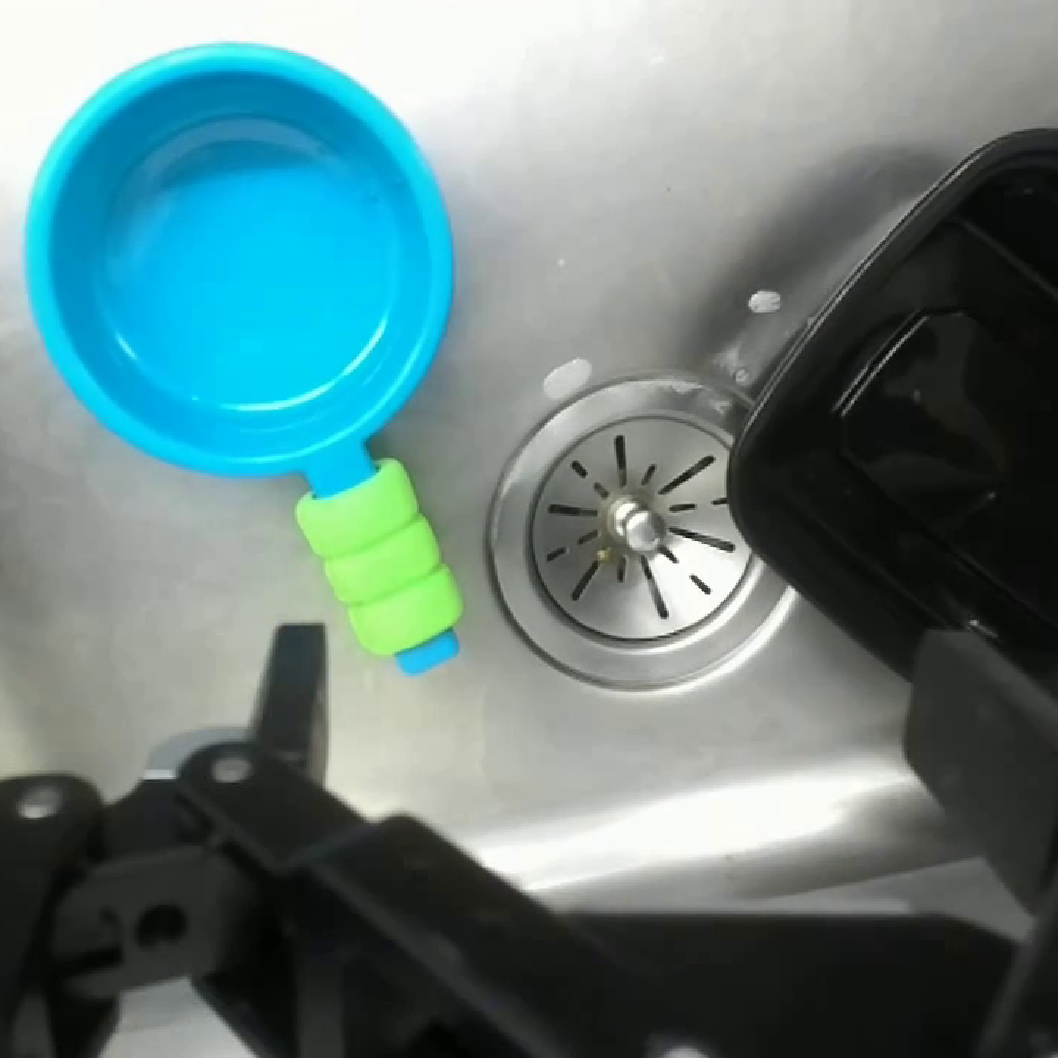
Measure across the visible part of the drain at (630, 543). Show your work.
Real span ≈ 11.0 cm
Edges: (598, 390), (661, 683)
Span in pixels = sqrt((661 - 598)^2 + (683 - 390)^2) = 300 px
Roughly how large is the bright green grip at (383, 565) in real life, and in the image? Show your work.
Real span ≈ 5.2 cm
Edges: (348, 490), (420, 643)
Span in pixels = sqrt((420 - 348)^2 + (643 - 490)^2) = 169 px
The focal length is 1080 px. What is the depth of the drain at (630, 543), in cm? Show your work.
Distance = focal length * real span / span in pixels = 1080 * 11.0 / 300 = 39.6 cm
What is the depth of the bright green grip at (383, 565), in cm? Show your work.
Distance = focal length * real span / span in pixels = 1080 * 5.2 / 169 = 33.2 cm
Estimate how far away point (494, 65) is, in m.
0.324
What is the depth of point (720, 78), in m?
0.331
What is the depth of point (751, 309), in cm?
35.4
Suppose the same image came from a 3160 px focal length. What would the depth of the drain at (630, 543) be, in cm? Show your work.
Distance = focal length * real span / span in pixels = 3160 * 11.0 / 300 = 115.9 cm
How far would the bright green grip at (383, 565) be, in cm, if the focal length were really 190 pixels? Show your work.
Distance = focal length * real span / span in pixels = 190 * 5.2 / 169 = 5.8 cm
